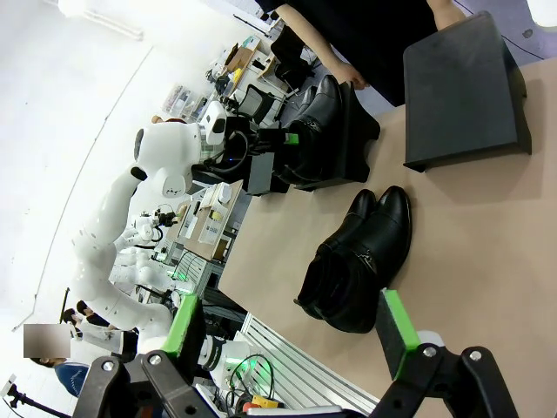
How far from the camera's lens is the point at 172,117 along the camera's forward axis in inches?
215.23

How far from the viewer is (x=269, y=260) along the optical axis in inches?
37.17

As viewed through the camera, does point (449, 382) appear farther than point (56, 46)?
No

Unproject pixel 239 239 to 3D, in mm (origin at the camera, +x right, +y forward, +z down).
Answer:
(-157, 1244, 97)

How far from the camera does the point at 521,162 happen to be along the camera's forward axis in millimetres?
359

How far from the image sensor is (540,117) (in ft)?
1.12

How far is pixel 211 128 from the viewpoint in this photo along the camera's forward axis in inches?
22.99

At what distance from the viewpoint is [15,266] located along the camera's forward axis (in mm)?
3662

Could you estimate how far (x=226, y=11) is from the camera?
4.21 meters

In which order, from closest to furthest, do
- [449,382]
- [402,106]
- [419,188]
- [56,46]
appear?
1. [449,382]
2. [419,188]
3. [402,106]
4. [56,46]

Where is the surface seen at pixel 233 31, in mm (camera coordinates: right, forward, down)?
(-810, 4911, -3252)

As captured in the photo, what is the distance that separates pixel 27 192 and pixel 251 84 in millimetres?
3916

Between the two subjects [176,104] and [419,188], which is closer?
[419,188]

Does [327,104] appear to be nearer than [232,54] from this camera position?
Yes

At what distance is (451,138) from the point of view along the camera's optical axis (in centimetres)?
42.2

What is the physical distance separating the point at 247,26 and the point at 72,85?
3.27 m

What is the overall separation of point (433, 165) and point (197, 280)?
75.20 inches

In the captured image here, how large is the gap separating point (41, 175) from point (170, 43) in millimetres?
3375

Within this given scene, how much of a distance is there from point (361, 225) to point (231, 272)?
73.2cm

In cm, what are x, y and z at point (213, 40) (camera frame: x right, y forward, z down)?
(-120.4, 509.5, -320.2)

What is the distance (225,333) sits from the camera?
242.3 centimetres

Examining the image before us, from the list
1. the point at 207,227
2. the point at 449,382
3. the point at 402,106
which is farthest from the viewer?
the point at 207,227

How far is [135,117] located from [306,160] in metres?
5.40
